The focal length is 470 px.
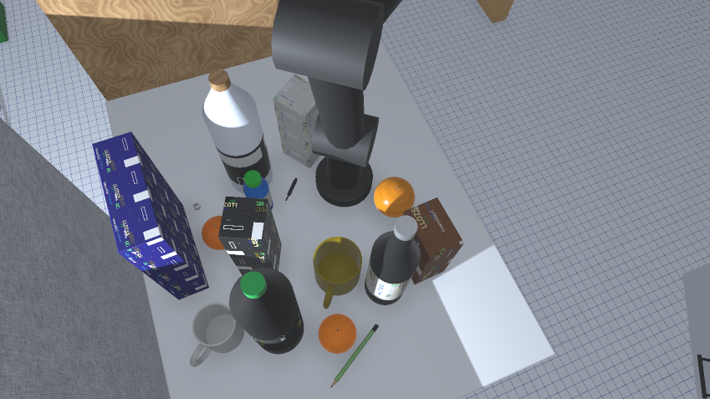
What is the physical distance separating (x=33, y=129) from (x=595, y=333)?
2.279 meters

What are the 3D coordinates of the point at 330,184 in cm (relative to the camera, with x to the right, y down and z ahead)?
(-4.9, -3.0, 93.8)

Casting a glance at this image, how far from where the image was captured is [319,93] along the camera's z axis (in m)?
0.568

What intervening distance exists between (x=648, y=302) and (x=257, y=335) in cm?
158.4

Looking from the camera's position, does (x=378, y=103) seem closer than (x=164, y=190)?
No

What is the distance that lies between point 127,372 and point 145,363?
157mm

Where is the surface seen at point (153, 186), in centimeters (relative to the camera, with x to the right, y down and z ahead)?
(-30.7, -2.0, 71.1)

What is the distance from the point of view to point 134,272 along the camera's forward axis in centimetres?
152.3

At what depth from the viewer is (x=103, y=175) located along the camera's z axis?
0.668m

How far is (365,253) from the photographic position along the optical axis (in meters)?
0.915

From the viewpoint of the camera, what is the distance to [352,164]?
849mm

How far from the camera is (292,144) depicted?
943mm

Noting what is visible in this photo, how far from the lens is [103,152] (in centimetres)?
68.3

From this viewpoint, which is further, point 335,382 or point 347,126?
point 335,382

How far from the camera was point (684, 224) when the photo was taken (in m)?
1.821

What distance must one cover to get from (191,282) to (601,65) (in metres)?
2.096

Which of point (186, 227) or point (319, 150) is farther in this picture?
point (186, 227)
